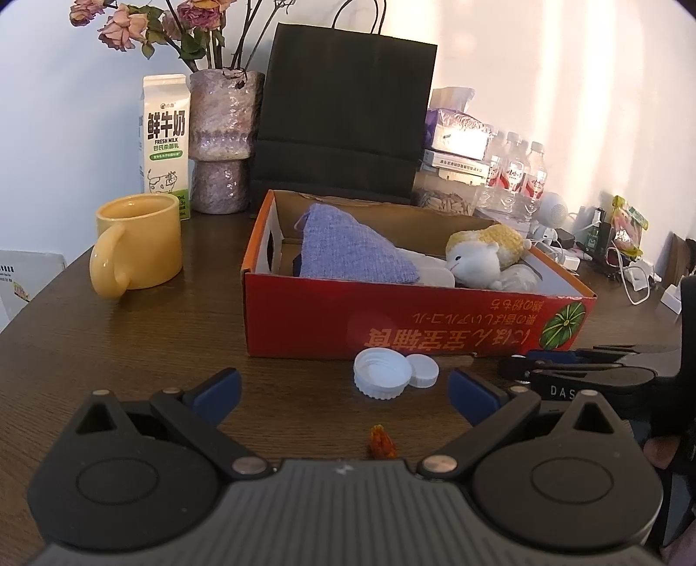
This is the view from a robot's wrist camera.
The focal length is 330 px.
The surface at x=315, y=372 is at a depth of 23.2 centimeters.
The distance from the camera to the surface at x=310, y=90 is 42.2 centimeters.
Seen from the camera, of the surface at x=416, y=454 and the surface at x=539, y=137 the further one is the surface at x=539, y=137.
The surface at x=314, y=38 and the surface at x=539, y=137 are 51.6 centimeters apart.
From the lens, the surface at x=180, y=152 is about 40.8 centimeters away.
